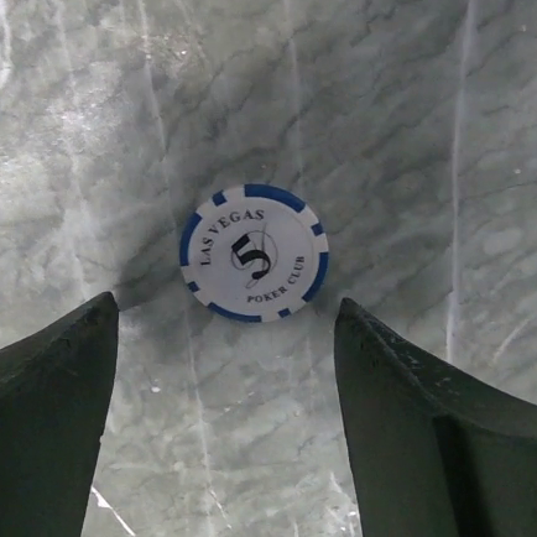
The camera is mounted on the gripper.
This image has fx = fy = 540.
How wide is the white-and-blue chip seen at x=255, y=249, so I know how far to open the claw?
1.6 inches
